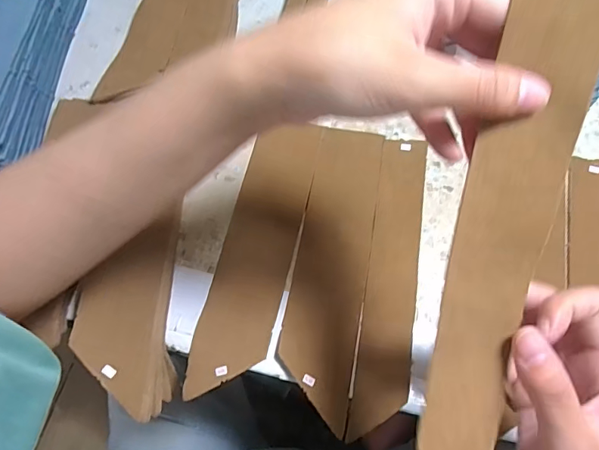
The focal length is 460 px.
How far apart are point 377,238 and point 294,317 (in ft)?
0.29

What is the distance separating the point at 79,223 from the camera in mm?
223

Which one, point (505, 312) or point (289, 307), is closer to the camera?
point (505, 312)

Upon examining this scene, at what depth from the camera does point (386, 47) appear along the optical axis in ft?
0.53

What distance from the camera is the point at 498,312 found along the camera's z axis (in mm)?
198

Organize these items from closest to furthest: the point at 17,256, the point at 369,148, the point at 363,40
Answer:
the point at 363,40
the point at 17,256
the point at 369,148

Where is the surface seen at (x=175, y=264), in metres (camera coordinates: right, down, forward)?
(-0.095, 0.031, 0.354)

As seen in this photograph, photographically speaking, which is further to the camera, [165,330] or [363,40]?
[165,330]

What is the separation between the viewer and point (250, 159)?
387mm

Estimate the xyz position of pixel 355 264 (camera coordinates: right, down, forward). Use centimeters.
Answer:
(4.3, 3.0, 35.1)

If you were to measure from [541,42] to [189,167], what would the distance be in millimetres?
159

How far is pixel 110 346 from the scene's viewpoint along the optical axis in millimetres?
317

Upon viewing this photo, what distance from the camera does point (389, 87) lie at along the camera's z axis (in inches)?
6.53

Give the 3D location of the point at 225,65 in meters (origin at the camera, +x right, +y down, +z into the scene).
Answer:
(-0.028, -0.062, 0.178)

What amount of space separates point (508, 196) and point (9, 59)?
0.36 m

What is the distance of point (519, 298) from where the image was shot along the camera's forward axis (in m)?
0.20

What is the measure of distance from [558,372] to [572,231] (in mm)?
212

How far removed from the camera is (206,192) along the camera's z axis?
0.38 meters

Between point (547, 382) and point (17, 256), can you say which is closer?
point (547, 382)

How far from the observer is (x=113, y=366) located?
1.038ft

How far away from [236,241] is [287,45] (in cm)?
21.2

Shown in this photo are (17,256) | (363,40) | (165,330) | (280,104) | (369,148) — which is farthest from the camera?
(369,148)

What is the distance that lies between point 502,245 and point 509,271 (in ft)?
0.04
